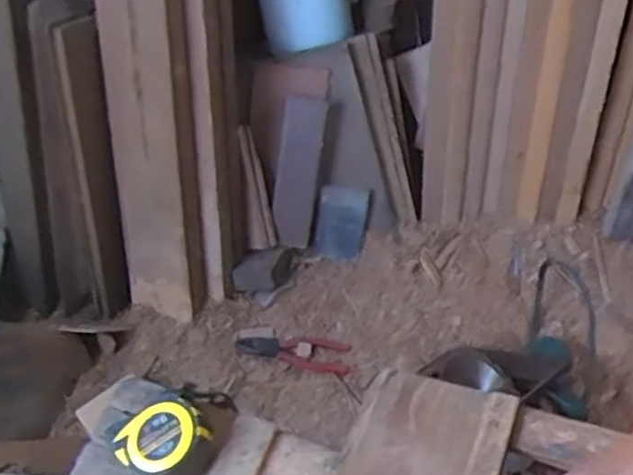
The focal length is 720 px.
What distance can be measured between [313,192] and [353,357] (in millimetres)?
297

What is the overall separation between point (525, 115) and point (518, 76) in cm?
7.3

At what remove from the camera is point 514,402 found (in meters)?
0.523

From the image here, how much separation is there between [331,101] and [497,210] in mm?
371

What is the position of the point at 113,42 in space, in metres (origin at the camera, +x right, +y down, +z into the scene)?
(-0.288, -0.278, 1.028)

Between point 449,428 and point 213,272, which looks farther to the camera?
point 213,272

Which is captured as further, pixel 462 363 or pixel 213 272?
pixel 213 272

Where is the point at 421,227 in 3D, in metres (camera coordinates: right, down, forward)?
(0.195, -0.018, 1.329)

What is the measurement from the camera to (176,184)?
1.191m

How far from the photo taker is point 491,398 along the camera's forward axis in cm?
53.4

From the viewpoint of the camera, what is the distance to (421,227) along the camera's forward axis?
1.329 metres

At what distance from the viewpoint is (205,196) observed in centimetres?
122.5

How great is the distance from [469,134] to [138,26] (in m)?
0.603

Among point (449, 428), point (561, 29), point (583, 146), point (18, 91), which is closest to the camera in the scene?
point (449, 428)

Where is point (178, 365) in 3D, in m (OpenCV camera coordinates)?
(-0.224, 0.208, 1.178)

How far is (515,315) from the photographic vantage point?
122.8cm

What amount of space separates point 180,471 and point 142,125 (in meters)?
0.699

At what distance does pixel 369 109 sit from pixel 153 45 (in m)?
0.398

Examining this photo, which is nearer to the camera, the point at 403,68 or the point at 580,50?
the point at 580,50

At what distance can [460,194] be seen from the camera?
1.329m

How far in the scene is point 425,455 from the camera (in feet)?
1.743

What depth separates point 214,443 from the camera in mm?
560

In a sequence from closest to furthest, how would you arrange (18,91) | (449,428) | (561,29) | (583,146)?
(449,428)
(18,91)
(561,29)
(583,146)
